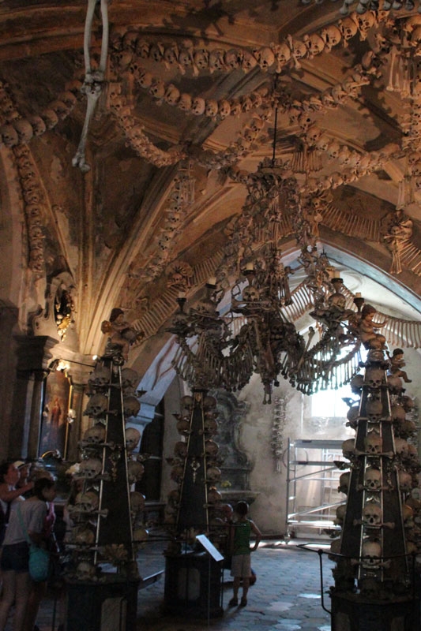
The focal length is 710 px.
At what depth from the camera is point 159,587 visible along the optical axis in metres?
7.26

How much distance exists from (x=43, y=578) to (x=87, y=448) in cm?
94

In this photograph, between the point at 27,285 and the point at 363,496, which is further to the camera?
the point at 27,285

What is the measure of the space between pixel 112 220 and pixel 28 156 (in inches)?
63.3

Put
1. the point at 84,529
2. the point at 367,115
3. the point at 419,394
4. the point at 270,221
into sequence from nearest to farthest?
the point at 84,529
the point at 270,221
the point at 367,115
the point at 419,394

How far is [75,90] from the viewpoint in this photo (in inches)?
200

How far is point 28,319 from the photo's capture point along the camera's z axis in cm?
777

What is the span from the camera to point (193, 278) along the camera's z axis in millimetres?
9289

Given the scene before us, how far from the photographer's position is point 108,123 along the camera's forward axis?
7.91 metres

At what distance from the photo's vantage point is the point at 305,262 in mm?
5711

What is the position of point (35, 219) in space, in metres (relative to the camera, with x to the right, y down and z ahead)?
(-1.90, -1.04, 7.66)

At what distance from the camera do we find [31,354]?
25.0 feet

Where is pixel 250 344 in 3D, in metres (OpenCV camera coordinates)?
(0.33, 0.24, 5.78)

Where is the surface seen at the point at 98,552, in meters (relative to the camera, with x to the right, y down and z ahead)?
(-0.74, 1.56, 4.64)

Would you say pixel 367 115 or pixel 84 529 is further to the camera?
pixel 367 115

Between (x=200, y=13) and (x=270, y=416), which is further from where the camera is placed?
(x=270, y=416)

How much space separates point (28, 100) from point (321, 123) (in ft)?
10.2

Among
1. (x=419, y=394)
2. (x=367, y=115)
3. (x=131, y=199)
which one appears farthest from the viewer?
(x=419, y=394)

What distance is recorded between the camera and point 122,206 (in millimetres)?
8695

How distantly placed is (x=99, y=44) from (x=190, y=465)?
3.52m

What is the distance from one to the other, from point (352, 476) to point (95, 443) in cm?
182

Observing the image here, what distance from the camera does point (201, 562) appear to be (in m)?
5.86

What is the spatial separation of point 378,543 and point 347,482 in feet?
2.13
